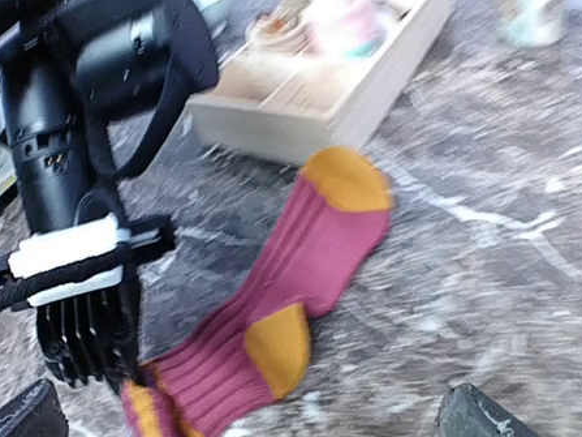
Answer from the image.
Would a 0.09 m advance of the TCP along its approach vector fall short of the sock at column 245, row 356? True or false? -> True.
how far is the sock at column 245, row 356 off the gripper centerline, left or right? -> 0.006 m left.
